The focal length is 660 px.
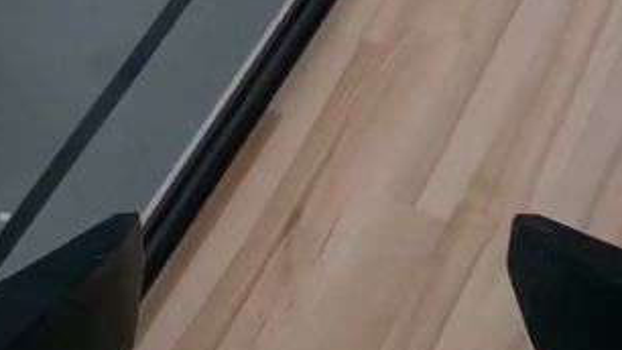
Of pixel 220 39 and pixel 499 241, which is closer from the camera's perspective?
pixel 499 241

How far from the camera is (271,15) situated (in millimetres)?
1721

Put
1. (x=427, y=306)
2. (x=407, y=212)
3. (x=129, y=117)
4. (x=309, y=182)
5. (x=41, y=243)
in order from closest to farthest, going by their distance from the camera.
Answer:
(x=427, y=306)
(x=407, y=212)
(x=309, y=182)
(x=41, y=243)
(x=129, y=117)

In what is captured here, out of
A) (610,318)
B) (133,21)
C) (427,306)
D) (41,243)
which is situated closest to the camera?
(610,318)

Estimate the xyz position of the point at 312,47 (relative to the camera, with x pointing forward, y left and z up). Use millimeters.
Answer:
(495, 0, 97)

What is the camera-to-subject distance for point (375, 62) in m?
0.471

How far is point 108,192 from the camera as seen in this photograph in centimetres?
160.5

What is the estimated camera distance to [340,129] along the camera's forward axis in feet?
1.489

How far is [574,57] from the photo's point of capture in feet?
1.395

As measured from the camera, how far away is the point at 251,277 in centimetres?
42.2

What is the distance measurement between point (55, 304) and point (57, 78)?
1.948 meters

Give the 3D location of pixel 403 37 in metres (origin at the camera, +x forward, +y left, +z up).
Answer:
(0.473, -0.065, 0.099)

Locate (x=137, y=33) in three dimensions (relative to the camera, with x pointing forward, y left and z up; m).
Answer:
(1.849, 0.503, 0.408)

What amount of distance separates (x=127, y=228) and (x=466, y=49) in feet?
1.279

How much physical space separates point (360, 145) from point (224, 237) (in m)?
0.110

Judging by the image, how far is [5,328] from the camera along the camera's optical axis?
6.6 cm

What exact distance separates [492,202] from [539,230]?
1.000 ft

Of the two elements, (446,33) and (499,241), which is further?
(446,33)

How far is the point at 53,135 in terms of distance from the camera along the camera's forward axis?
1.755m

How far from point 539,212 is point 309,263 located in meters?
0.138

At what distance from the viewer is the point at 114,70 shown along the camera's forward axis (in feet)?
5.907

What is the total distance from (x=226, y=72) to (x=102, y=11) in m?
0.548

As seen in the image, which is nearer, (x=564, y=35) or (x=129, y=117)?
(x=564, y=35)
